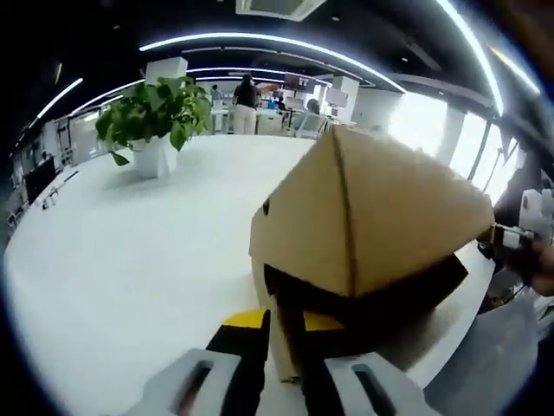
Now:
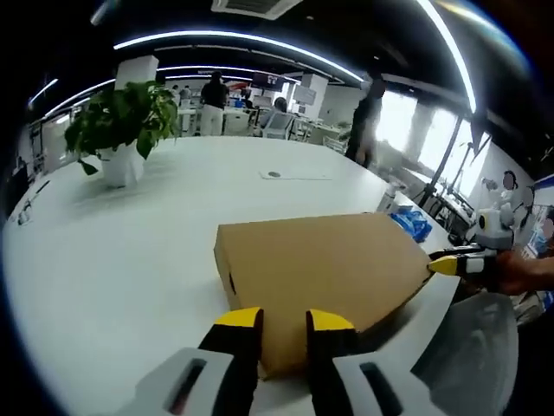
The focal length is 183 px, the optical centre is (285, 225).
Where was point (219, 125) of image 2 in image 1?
[252, 125]
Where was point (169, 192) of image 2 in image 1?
[202, 186]
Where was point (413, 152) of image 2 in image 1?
[445, 157]
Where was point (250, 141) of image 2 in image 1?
[283, 140]
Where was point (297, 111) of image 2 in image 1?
[330, 113]
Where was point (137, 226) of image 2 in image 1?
[167, 217]
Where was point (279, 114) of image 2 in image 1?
[312, 116]
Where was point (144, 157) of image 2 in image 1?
[178, 149]
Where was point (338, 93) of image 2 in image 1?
[369, 95]
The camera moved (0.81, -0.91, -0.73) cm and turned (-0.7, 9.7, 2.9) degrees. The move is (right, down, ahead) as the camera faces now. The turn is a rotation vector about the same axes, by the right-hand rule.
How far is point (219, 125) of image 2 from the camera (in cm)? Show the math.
Match in image 1: (252, 125)
Lens distortion: too large to triangulate
Depth ≈ 224.1 cm
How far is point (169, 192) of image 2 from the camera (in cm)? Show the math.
Match in image 1: (202, 186)
Lens distortion: too large to triangulate
Depth ≈ 37.2 cm
